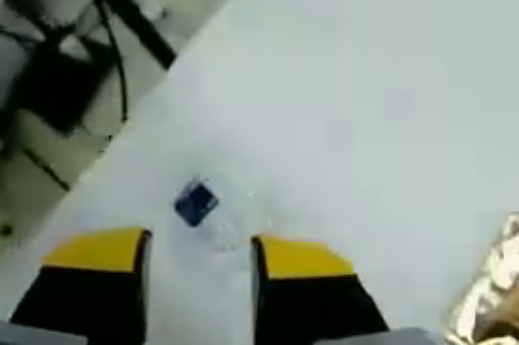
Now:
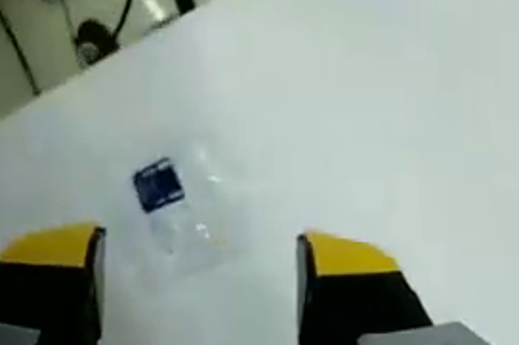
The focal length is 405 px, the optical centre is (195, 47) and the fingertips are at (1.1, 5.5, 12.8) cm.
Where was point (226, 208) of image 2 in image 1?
[257, 198]
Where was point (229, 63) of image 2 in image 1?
[221, 86]
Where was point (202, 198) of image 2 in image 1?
[235, 200]
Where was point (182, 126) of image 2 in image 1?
[201, 152]
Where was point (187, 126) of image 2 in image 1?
[206, 150]
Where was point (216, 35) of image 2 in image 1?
[207, 69]
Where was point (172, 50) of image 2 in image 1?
[175, 95]
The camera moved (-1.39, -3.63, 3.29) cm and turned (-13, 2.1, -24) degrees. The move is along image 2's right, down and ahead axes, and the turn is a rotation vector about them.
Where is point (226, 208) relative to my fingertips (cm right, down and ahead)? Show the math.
Match in image 1: (257, 198)
Lens distortion: small
With the camera's turn undone = (257, 198) rotated by (13, -2.1, 24) degrees = (195, 110)
Shift in y = 110 - 208 = -98 px
Pixels from centre = 110 - 47 = 63 px
Depth = (focal length × move down - pixels from centre × move ahead) / shift = (405 × (-3.63) - 63 × 3.29) / (-98) = (-1470.15 - 207.27) / (-98) = -1677.42 / (-98) = 17.1 cm
Right of the camera ≈ 1.4 cm
Down from the camera ≈ 7.2 cm
Offset = (right, down, depth) - fingertips = (1.4, 7.2, 17.1) - (1.1, 5.5, 12.8) = (0.3, 1.7, 4.3) cm
Between the fingers? no
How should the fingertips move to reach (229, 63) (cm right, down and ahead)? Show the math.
Match in image 1: (221, 86)
Lens distortion: small
With the camera's turn undone = (221, 86) rotated by (13, -2.1, 24) degrees = (207, 1)
Shift in y = 1 - 63 = -62 px
Pixels from centre = 1 - 47 = -46 px
Depth = (focal length × move down - pixels from centre × move ahead) / shift = (405 × (-3.63) - (-46) × 3.29) / (-62) = (-1470.15 - (-151.34)) / (-62) = -1318.81 / (-62) = 21.3 cm
Right of the camera = (x - centre x) × depth / focal length = (229 - 195) × 21.3 / 405 = 1.8 cm
Down from the camera = (y - centre y) × depth / focal length = (63 - 47) × 21.3 / 405 = 0.8 cm
Offset = (right, down, depth) - fingertips = (1.8, 0.8, 21.3) - (1.1, 5.5, 12.8) = (0.7, -4.7, 8.5) cm
Between the fingers? no
